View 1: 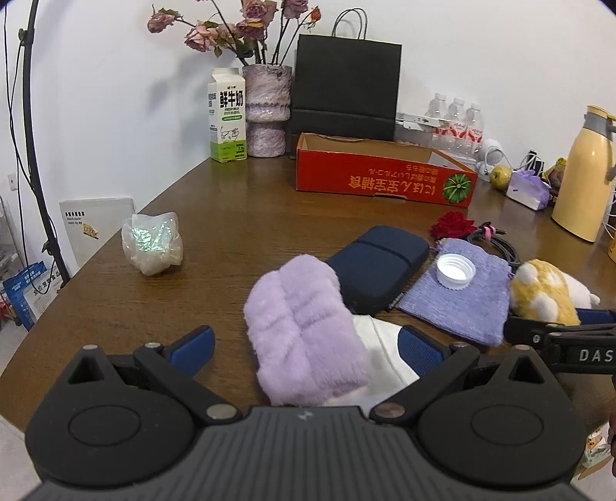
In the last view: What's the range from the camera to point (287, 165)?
62.3 centimetres
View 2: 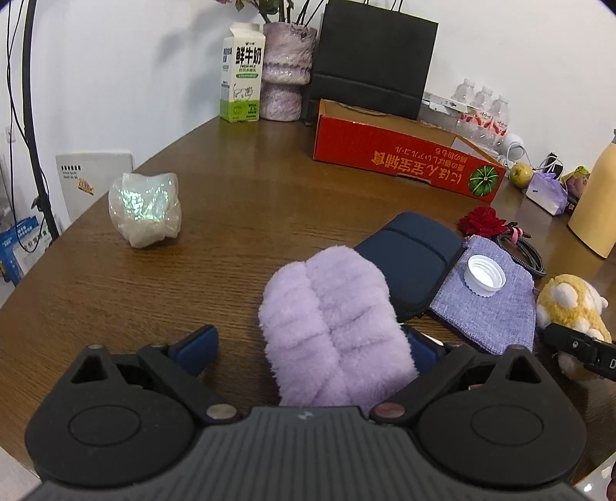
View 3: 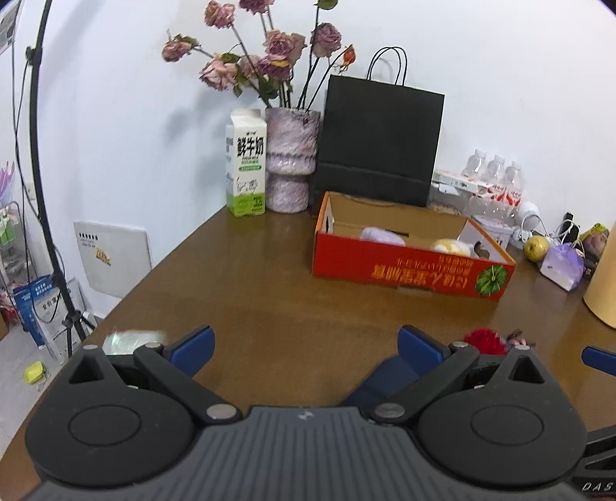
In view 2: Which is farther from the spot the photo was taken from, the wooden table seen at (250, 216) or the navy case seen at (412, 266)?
the wooden table
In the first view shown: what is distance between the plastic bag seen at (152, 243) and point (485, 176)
87.5 centimetres
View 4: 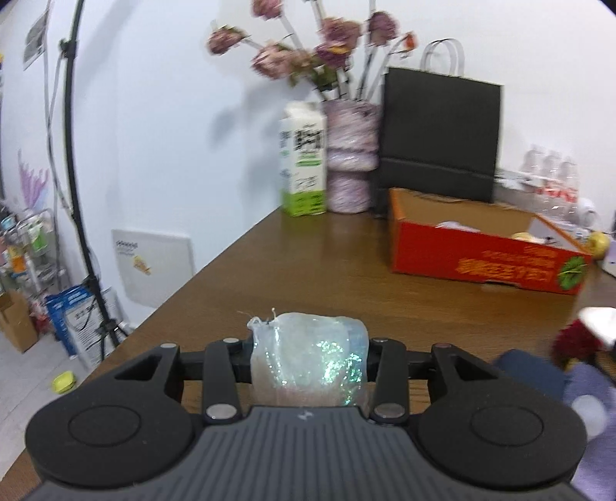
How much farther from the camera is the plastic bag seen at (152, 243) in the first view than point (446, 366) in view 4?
14.8 centimetres
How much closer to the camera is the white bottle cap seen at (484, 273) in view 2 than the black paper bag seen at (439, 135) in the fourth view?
27.8 centimetres
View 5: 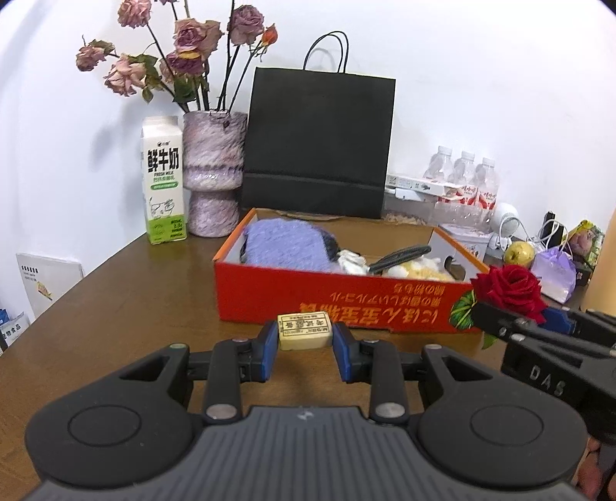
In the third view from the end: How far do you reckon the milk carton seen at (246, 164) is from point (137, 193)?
49.2 centimetres
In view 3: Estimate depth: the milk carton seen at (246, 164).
57.2 centimetres
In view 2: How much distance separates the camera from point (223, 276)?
20.1 centimetres
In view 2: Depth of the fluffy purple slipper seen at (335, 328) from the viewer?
10.8 centimetres
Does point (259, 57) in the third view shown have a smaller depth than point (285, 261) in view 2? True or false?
false
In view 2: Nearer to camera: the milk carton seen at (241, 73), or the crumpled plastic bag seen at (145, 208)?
the crumpled plastic bag
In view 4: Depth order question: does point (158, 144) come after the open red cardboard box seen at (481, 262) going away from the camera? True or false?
true
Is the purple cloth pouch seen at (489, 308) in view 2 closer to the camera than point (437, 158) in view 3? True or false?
true
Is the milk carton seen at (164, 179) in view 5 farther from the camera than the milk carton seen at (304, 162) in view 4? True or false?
false
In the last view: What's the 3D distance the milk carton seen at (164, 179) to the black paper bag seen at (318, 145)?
27.8 centimetres
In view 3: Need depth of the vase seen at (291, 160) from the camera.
59.2 centimetres
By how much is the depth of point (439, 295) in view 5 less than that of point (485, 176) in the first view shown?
44.8 centimetres
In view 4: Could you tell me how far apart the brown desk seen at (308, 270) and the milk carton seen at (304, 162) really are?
26.6 centimetres
